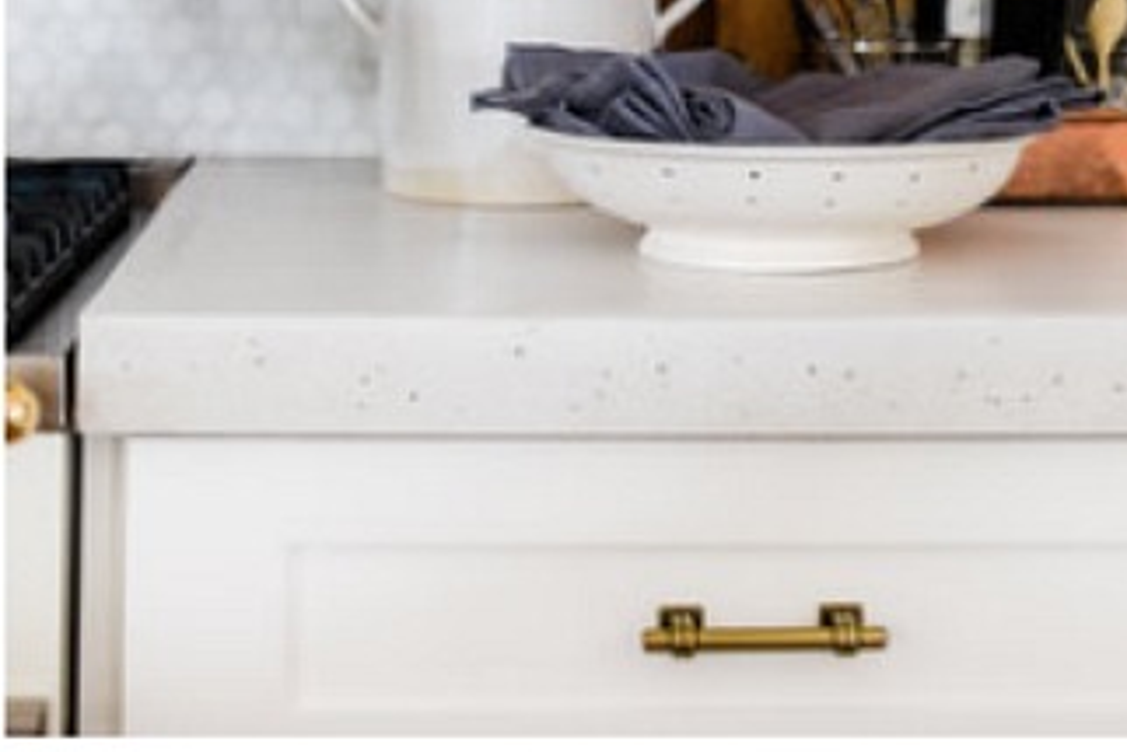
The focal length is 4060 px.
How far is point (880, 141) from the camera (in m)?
2.461
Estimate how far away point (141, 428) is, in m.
2.328
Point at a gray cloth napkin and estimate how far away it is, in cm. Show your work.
Position in the image: (775, 103)
Opposite edges: (481, 96), (1090, 103)
Size in pixels = √((1090 - 481)² + (103 - 96)²) = 609 px
True size ≈ 37.2 cm
Depth = focal length × true size / size in pixels = 4060 × 37.2 / 609 = 248.0 cm
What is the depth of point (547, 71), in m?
2.552
